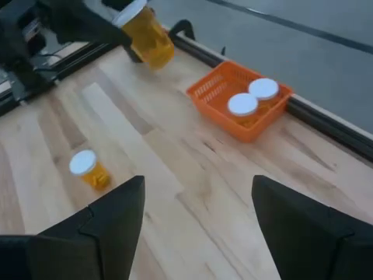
How far is the point at (156, 159) from the pill bottle at pixel (147, 35)? [inches] Answer in JSON.
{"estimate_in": 9.3}
What's farther from the viewpoint: the point at (66, 224) or the pill bottle at pixel (147, 35)? Answer in JSON.
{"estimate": "pill bottle at pixel (147, 35)"}
Which of the point at (65, 115) or the point at (274, 101) is the shorter distance from the camera? Answer in JSON.
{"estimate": "point at (274, 101)"}
